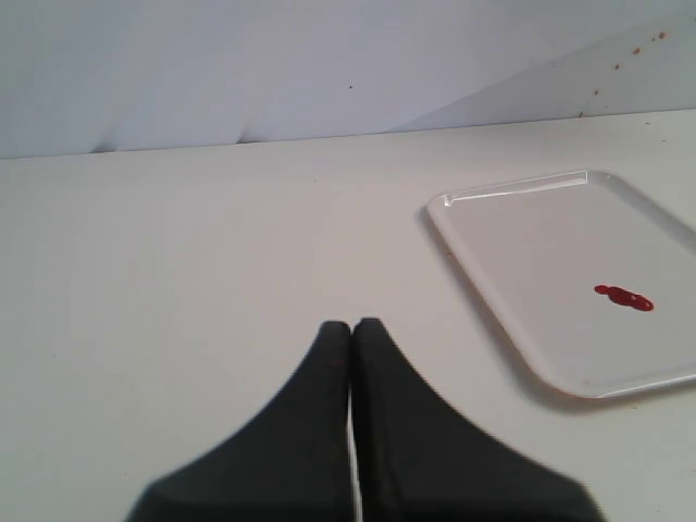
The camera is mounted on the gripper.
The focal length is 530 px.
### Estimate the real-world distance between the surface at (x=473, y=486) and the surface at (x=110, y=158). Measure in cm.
64.6 cm.

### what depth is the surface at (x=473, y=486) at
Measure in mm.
61 mm.

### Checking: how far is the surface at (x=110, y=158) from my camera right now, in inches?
24.7 in.

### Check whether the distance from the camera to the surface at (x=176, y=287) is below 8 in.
No.

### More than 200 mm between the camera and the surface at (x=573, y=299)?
Yes.

